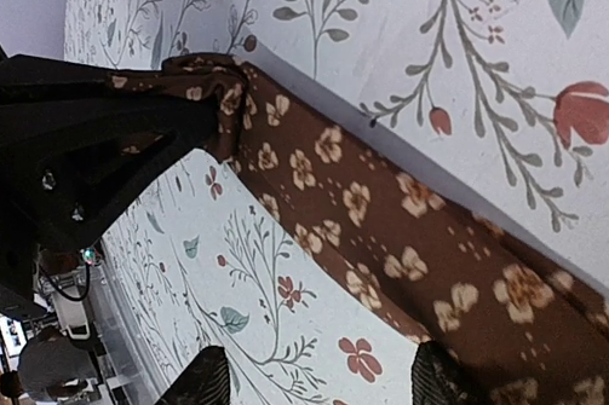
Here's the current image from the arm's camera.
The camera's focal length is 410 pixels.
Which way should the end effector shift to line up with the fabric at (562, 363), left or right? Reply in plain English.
Should be right.
